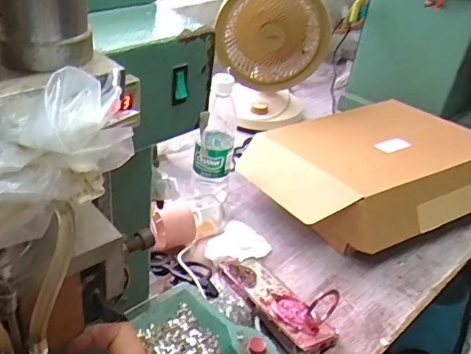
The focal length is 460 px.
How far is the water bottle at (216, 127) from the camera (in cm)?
75.7
